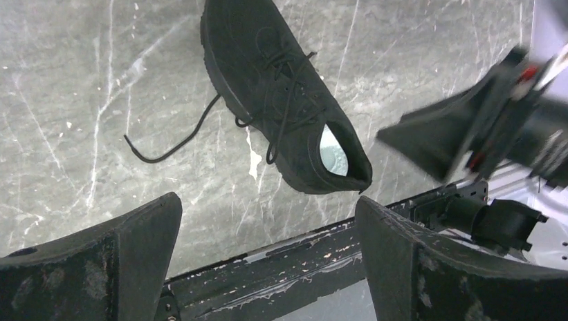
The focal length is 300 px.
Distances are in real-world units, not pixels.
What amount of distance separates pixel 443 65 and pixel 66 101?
21.48 inches

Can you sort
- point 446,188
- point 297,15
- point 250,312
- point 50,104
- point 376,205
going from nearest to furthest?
1. point 376,205
2. point 50,104
3. point 297,15
4. point 250,312
5. point 446,188

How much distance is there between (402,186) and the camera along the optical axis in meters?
0.521

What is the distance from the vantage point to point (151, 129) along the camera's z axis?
1.126ft

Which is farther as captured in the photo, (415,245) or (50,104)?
(50,104)

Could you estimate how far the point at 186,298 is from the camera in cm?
39.7

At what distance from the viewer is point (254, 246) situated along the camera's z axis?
0.426m

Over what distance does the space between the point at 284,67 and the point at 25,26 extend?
0.254m

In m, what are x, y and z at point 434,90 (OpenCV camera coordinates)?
(0.257, -0.120, 0.511)

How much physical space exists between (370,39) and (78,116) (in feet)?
1.286

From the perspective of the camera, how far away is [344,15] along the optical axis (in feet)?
1.365

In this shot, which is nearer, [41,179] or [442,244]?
[442,244]

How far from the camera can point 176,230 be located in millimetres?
141

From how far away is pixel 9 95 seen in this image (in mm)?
286

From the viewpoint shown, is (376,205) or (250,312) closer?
(376,205)

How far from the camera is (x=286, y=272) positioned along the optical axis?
455 millimetres

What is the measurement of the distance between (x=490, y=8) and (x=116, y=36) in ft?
1.967

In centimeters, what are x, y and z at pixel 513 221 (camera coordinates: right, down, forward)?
(34.5, 9.2, 44.9)

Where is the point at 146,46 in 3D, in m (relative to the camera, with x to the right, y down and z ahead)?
(-0.152, -0.126, 0.326)

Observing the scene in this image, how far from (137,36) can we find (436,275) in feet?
1.167

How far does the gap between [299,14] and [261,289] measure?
0.390 metres

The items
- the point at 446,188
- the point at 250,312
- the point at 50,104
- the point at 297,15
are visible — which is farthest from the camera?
the point at 446,188

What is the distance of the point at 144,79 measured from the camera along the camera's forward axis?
1.086ft
